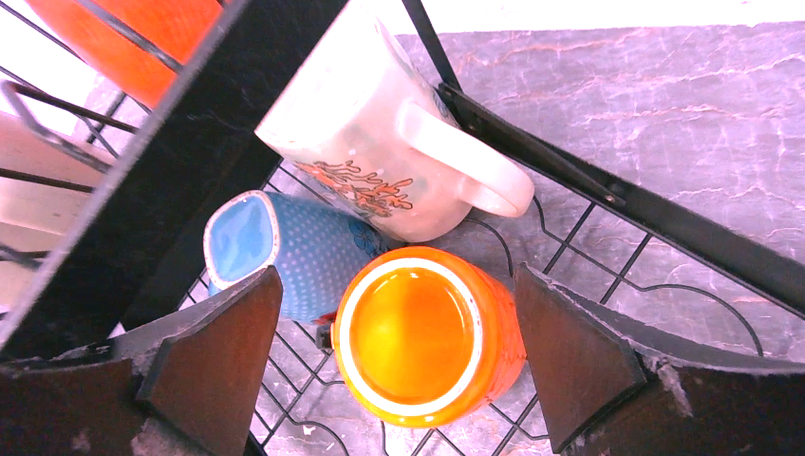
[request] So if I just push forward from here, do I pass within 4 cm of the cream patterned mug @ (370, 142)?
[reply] yes
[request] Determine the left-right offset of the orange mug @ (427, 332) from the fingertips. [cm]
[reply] 1.4 to the right
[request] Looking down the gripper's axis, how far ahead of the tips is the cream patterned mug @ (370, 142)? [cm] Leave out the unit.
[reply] 6.0
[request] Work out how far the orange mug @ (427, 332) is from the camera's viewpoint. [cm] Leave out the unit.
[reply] 18.6
